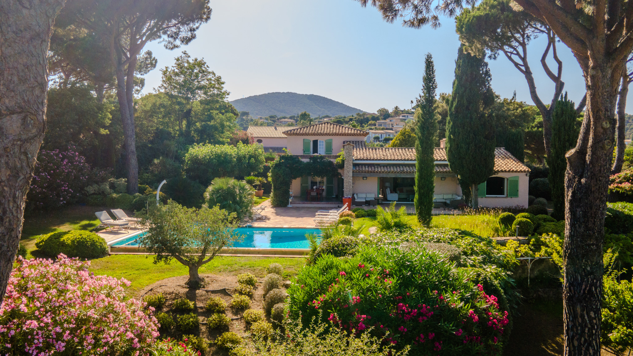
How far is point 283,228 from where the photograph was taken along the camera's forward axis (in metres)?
15.4

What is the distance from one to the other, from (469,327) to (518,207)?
17191 mm

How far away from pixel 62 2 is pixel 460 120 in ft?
60.5

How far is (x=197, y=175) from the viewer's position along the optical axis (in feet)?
73.0

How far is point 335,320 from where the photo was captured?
436 centimetres

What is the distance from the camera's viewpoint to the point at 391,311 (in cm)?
444

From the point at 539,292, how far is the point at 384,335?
5.70m

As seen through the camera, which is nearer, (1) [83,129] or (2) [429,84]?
(2) [429,84]

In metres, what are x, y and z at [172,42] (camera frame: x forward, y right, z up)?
(22.31, -9.79, 9.20)

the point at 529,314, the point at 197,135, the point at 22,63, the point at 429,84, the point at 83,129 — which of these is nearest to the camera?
the point at 22,63

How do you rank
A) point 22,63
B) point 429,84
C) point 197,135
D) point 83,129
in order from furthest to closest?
point 197,135
point 83,129
point 429,84
point 22,63

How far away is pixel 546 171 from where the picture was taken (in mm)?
23016

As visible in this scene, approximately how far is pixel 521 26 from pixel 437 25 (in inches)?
483

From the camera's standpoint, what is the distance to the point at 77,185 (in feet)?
53.0

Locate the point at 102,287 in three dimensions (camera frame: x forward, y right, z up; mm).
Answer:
(4562, -2973, -1524)

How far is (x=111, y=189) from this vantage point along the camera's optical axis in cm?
1864

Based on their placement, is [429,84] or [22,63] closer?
[22,63]

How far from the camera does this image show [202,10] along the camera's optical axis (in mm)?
21844

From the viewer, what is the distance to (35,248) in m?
10.3

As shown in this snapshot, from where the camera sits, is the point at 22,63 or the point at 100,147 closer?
the point at 22,63

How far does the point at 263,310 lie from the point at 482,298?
164 inches

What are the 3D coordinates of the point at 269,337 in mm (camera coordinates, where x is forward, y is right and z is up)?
(5207, -738, -2534)

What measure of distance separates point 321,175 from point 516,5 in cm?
1435
